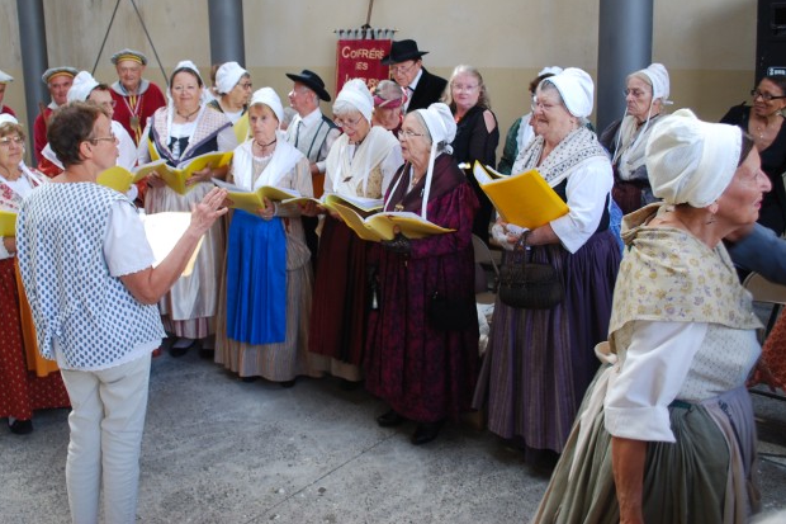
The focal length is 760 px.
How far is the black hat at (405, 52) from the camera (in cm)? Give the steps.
Opposite edges: (381, 61), (428, 51)
Physical size ≈ 29.7 cm
Size in pixels = √((428 - 381)² + (61 - 51)²) = 48 px
Distance from the camera = focal length × physical size / size in pixels = 760 × 29.7 / 48 = 470.2 cm
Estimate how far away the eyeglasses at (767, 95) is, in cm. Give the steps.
Opposite edges: (753, 90), (785, 97)
Physical size ≈ 19.5 cm
Size in pixels = √((785 - 753)² + (97 - 90)²) = 33 px
Distance from the camera = focal length × physical size / size in pixels = 760 × 19.5 / 33 = 449.1 cm
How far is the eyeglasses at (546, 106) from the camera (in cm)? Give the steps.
Opposite edges: (531, 106), (564, 106)
Physical size ≈ 13.1 cm
Size in pixels = 564 - 531 = 33 px
Distance from the camera = focal length × physical size / size in pixels = 760 × 13.1 / 33 = 301.7 cm
